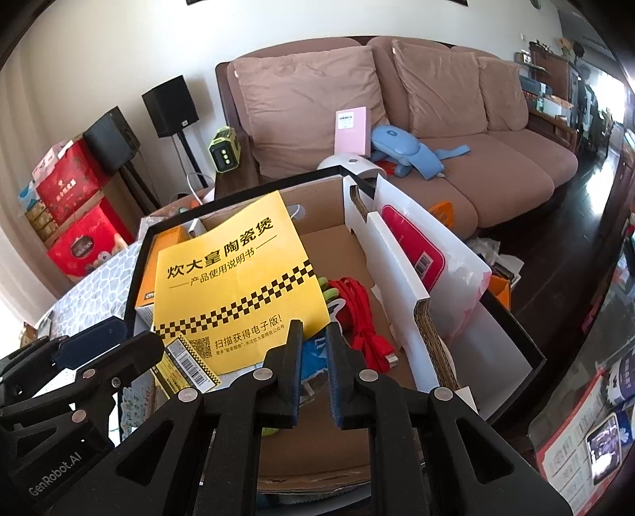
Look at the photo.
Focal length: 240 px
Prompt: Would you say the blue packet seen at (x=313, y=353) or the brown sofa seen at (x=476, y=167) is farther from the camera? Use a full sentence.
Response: For the blue packet seen at (x=313, y=353) versus the brown sofa seen at (x=476, y=167), the deeper object is the brown sofa.

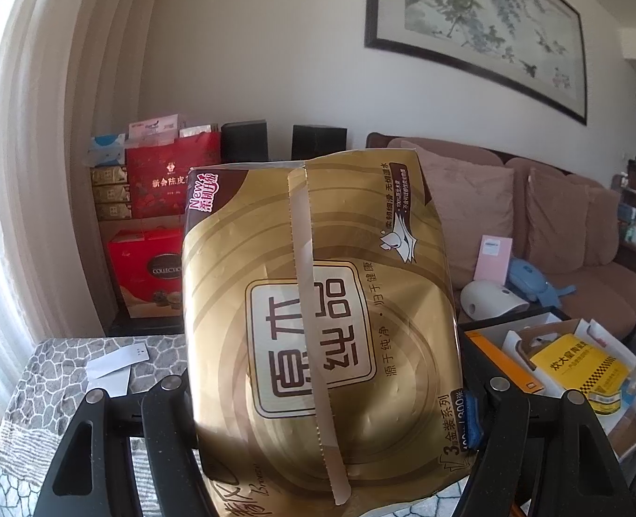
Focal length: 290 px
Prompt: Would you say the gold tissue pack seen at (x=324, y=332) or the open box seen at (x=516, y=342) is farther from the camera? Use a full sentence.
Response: For the gold tissue pack seen at (x=324, y=332) versus the open box seen at (x=516, y=342), the deeper object is the open box.

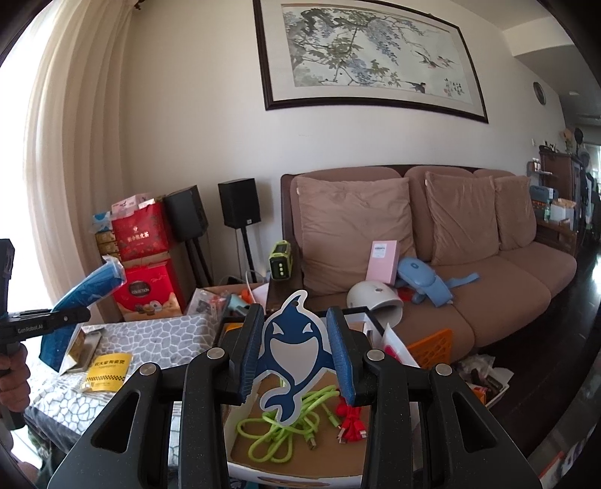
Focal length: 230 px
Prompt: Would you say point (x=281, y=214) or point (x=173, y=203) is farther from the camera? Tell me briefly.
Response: For point (x=281, y=214) versus point (x=173, y=203), the deeper object is point (x=281, y=214).

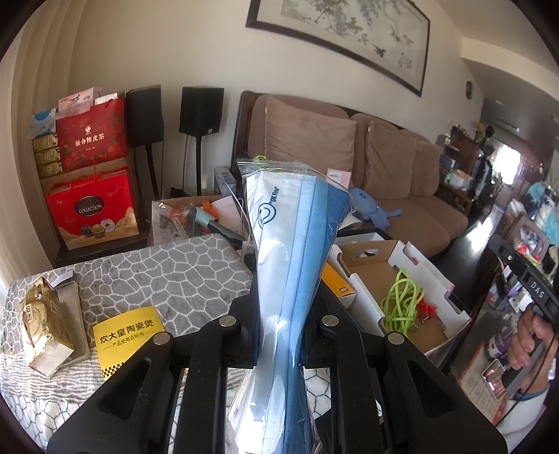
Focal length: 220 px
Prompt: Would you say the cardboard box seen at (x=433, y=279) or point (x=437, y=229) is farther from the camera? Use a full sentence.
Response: For the cardboard box seen at (x=433, y=279) versus point (x=437, y=229), the deeper object is point (x=437, y=229).

